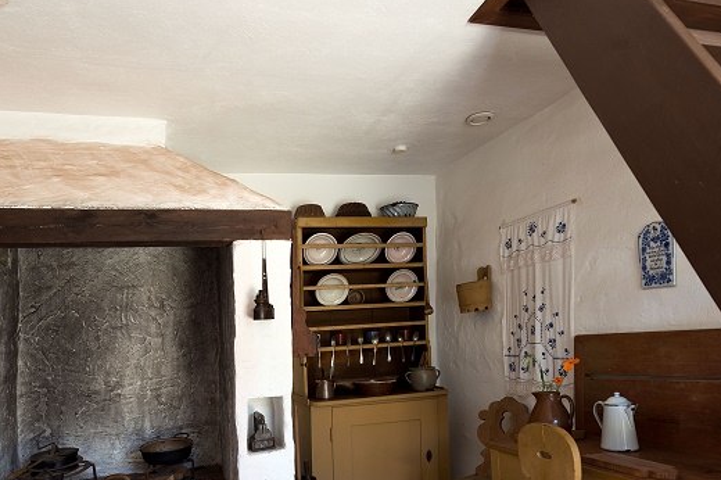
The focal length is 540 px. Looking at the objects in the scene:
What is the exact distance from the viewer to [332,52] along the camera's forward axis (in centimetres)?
243

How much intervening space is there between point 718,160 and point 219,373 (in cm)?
281

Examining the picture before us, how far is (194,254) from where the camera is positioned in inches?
148

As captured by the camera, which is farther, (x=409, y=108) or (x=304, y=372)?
(x=304, y=372)

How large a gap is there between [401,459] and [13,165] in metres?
2.95

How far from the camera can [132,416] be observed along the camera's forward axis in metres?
3.40

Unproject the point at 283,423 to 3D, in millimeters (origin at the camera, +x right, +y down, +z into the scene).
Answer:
(-412, 969, 2669)

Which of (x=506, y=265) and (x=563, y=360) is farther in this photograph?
(x=506, y=265)

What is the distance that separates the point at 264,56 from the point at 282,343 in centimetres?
134

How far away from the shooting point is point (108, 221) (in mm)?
2333

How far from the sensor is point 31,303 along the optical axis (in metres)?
3.31

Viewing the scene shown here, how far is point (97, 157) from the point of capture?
2.61m

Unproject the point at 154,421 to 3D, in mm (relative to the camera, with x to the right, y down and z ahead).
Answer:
(-1441, 1263, 3451)

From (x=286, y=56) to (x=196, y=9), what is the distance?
1.62 feet

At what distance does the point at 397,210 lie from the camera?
13.8 ft

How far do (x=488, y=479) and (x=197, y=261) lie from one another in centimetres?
241

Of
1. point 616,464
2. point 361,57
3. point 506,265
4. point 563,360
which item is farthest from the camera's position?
point 506,265

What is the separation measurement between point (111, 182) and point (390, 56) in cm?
138

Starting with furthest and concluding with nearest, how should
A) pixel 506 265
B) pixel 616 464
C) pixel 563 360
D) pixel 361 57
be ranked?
pixel 506 265 > pixel 563 360 > pixel 361 57 > pixel 616 464

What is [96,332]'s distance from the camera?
3420 millimetres

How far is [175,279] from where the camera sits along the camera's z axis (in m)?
3.67

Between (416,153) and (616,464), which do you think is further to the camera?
(416,153)

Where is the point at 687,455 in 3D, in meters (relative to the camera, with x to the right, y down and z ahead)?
(1.34, 0.92, 2.30)
